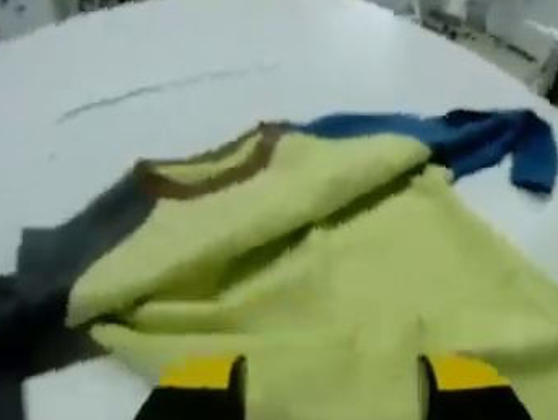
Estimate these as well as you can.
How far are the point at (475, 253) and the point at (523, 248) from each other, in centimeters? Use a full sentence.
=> From the point at (475, 253) to the point at (523, 248) it is 5.6 centimeters.
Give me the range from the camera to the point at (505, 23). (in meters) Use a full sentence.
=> From the lens, the point at (505, 23) is about 3.318 meters away.
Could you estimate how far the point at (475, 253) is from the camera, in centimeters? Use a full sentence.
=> The point at (475, 253) appears at a camera distance of 22.2 centimeters.
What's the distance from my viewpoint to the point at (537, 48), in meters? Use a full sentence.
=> The camera is separated from the point at (537, 48) by 3.054 meters.
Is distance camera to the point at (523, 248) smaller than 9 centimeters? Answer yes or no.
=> no
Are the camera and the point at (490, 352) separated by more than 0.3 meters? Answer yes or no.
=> no
